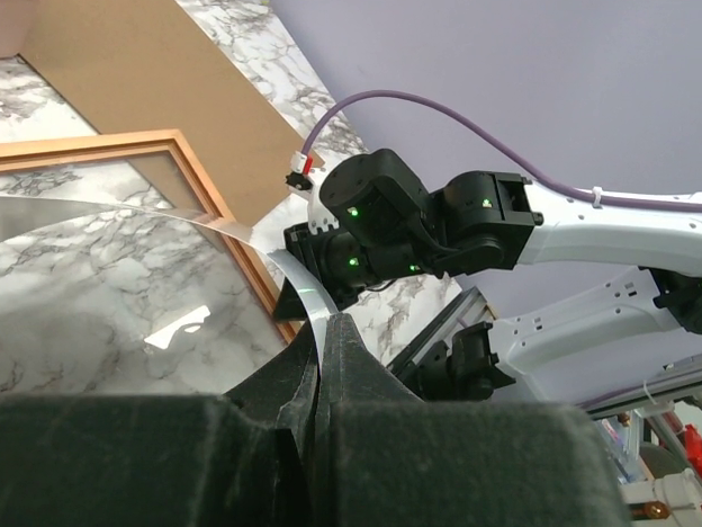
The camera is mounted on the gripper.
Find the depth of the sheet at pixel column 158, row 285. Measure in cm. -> 46.6
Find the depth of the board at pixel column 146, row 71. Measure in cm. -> 59.5
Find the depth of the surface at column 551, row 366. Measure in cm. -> 85.5
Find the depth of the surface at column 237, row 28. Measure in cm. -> 79.7
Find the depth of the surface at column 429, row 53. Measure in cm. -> 79.7
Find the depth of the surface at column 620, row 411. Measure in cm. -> 78.4
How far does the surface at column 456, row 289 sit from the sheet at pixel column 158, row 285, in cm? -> 57.2
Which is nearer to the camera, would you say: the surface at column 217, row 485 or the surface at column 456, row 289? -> surface at column 217, row 485
